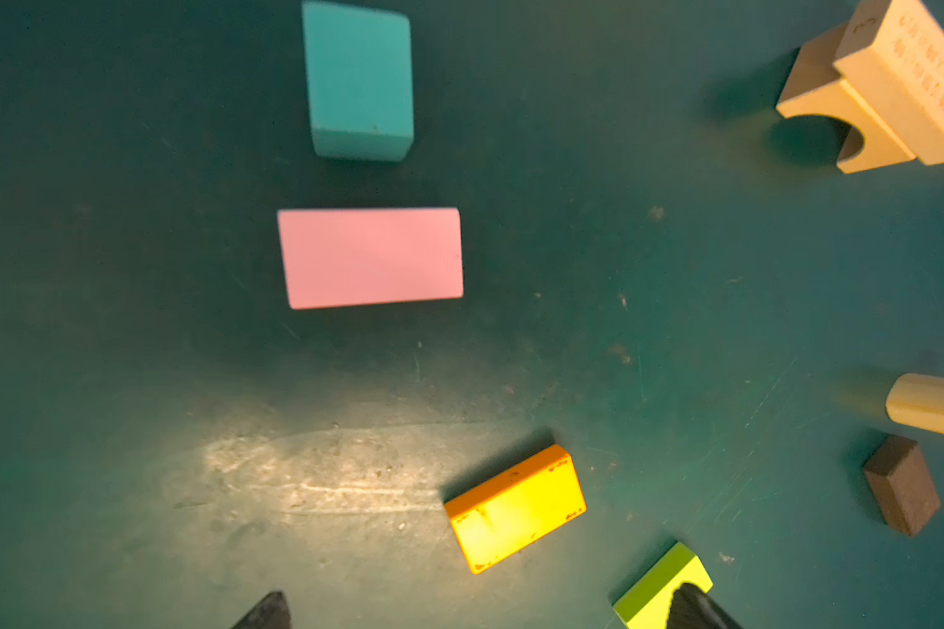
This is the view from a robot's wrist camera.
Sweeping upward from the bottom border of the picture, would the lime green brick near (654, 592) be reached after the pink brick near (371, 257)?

No

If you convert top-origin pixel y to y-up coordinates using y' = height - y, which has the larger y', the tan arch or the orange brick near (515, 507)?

The tan arch

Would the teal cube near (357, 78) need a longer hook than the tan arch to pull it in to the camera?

No

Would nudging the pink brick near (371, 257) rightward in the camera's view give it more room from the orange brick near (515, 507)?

No

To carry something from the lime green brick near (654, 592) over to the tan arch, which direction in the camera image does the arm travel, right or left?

Right

